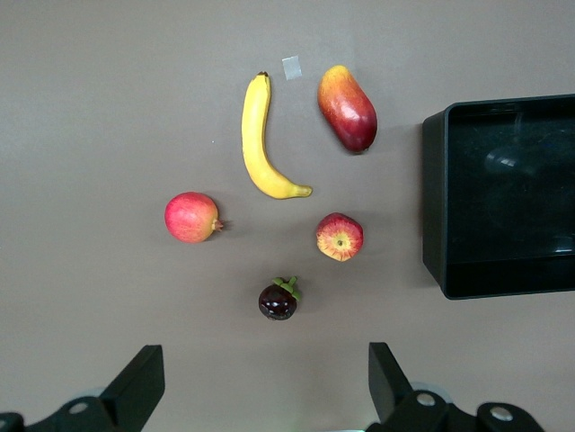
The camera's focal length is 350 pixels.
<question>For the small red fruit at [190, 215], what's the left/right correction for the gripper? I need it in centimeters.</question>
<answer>left: 13.6</answer>
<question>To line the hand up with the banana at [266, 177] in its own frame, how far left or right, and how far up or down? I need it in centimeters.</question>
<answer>left: 2.7, then up: 9.4</answer>
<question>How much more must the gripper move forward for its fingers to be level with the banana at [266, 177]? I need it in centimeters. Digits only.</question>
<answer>37.6</answer>
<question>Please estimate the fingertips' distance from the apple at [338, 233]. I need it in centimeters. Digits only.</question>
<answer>35.3</answer>
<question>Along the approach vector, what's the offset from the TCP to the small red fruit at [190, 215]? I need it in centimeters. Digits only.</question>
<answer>35.2</answer>
